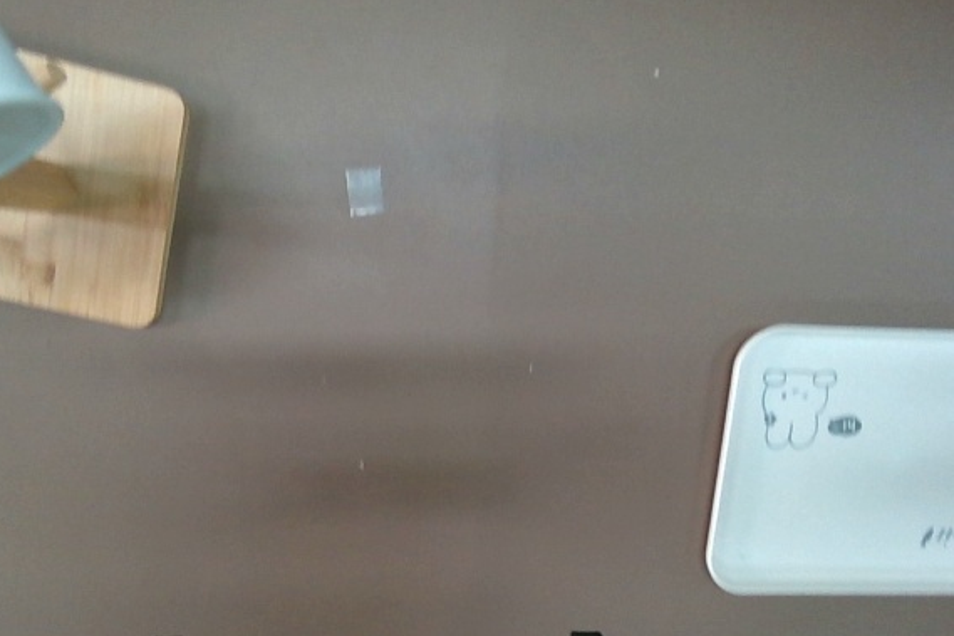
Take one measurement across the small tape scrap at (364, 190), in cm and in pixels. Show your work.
Real size ≈ 3.2 cm
Opposite edges: (362, 169), (367, 215)
Size in pixels = √((367 − 362)² + (215 − 169)²) = 46 px
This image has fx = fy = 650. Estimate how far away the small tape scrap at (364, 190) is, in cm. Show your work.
Distance from the camera = focal length × real size ÷ size in pixels = 650 × 3.2 ÷ 46 = 45.2 cm
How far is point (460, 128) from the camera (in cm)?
44.4
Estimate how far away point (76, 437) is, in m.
0.478
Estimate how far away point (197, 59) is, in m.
0.425
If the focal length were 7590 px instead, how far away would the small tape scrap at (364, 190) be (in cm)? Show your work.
Distance from the camera = focal length × real size ÷ size in pixels = 7590 × 3.2 ÷ 46 = 528.0 cm
